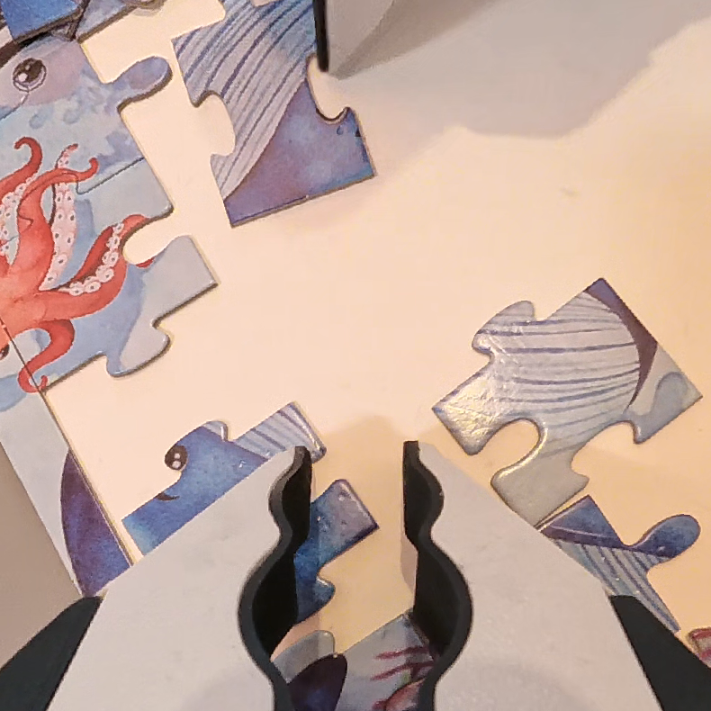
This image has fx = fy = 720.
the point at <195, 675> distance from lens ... 7.5 cm
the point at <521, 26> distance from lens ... 18.6 cm
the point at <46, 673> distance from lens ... 7.6 cm
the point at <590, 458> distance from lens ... 15.5 cm
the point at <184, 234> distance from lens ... 17.8 cm
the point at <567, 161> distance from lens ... 17.6 cm
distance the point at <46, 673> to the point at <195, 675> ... 1.7 cm
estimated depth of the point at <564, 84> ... 18.2 cm
